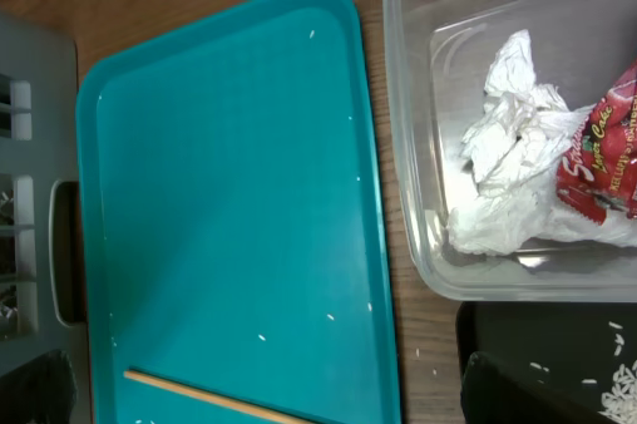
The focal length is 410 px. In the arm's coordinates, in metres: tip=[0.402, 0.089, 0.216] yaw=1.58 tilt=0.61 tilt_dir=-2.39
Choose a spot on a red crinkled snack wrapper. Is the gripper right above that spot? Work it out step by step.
Red crinkled snack wrapper: pixel (613, 173)
Spot straight below the gripper: (398, 274)
Gap right in the picture ~ 0.110 m
Gap up in the picture ~ 0.062 m
Picture right, in the arm's axes = (cos(yaw), sin(yaw)) = (cos(1.58), sin(1.58)) = (-0.009, 1.000)
Picture up, in the arm's axes = (-sin(yaw), cos(yaw)) = (-1.000, -0.009)
Move = gap right * picture right + gap up * picture up = 0.110 * (-0.009, 1.000) + 0.062 * (-1.000, -0.009) = (-0.063, 0.109) m
New position = tip + move = (0.402, 0.089) + (-0.063, 0.109) = (0.339, 0.198) m
Length of the move = sqrt((-0.063)**2 + 0.109**2) = 0.126 m
Lined up (within 0.02 m)? 0.126 >= 0.02, so no
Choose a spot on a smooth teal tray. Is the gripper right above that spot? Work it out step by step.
Smooth teal tray: pixel (240, 301)
Spot straight below the gripper: (398, 274)
Gap right in the picture ~ -0.131 m
Gap up in the picture ~ -0.031 m
Picture right, in the arm's axes = (cos(yaw), sin(yaw)) = (cos(1.58), sin(1.58)) = (-0.009, 1.000)
Picture up, in the arm's axes = (-sin(yaw), cos(yaw)) = (-1.000, -0.009)
Move = gap right * picture right + gap up * picture up = -0.131 * (-0.009, 1.000) + (-0.031) * (-1.000, -0.009) = (0.032, -0.131) m
New position = tip + move = (0.402, 0.089) + (0.032, -0.131) = (0.434, -0.042) m
Length of the move = sqrt(0.032**2 + (-0.131)**2) = 0.135 m
Lined up (within 0.02 m)? 0.135 >= 0.02, so no
